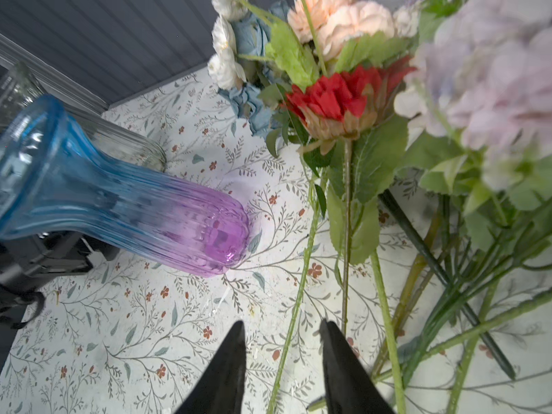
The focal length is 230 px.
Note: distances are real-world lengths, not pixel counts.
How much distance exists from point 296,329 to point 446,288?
0.15 meters

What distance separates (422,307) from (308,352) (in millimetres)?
118

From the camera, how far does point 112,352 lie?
1.247 ft

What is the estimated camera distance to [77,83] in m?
0.68

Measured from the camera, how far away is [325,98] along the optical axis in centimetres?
13.8

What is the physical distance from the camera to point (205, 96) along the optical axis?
1.551ft

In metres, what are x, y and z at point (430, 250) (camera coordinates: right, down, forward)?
(0.137, 0.036, 0.202)

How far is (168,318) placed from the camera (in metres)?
0.34

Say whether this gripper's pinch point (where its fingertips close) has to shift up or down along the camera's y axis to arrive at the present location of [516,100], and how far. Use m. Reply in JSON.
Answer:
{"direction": "up", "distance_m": 0.078}

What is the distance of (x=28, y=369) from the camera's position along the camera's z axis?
47.9 cm

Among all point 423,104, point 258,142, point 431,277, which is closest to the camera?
point 423,104

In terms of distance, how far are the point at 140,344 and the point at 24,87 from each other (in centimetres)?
35.3

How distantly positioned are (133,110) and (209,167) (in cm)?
37.0

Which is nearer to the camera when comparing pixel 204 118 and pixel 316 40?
pixel 316 40

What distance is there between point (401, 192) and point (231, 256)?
207mm

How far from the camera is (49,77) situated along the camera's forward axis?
636 mm

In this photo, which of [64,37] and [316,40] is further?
[64,37]

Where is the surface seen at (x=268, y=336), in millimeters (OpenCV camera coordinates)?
(-7, 136, 265)

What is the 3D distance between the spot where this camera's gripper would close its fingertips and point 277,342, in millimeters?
187

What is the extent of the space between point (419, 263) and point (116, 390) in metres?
0.44

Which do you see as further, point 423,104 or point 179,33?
point 179,33

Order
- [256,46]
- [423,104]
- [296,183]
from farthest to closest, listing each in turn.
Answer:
[296,183] > [256,46] > [423,104]

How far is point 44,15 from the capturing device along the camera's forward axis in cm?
49.9

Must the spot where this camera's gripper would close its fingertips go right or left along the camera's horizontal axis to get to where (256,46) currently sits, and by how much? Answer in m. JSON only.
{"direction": "left", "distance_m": 0.023}

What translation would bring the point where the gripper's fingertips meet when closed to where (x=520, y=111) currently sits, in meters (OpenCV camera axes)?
(0.070, -0.075, -0.030)

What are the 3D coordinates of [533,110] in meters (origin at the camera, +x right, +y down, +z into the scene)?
(0.076, -0.027, 0.065)

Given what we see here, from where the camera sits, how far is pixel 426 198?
0.23 metres
